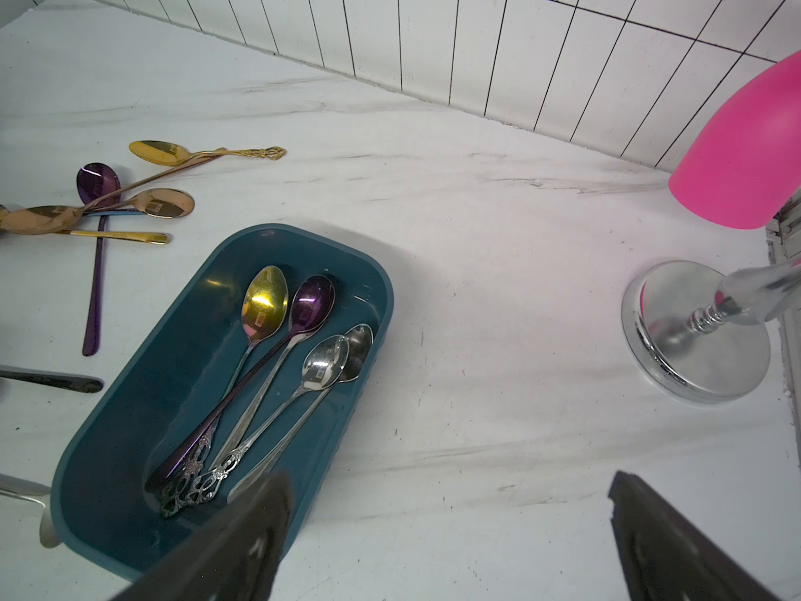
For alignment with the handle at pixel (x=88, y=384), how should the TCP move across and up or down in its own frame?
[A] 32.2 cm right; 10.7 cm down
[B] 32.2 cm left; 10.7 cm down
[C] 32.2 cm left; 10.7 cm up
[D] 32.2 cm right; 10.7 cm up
[B]

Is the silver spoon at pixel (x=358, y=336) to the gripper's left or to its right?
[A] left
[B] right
[A]

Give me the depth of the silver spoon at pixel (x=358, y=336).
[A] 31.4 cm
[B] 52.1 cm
[A]

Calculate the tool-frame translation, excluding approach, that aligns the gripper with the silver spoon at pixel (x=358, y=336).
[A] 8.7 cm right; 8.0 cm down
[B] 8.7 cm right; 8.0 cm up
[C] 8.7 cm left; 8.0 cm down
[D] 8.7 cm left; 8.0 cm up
[C]

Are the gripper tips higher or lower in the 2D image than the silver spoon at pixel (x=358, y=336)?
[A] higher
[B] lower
[B]

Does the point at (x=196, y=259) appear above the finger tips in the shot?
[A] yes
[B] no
[A]

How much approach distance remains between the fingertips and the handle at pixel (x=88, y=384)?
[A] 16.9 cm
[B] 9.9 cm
[A]

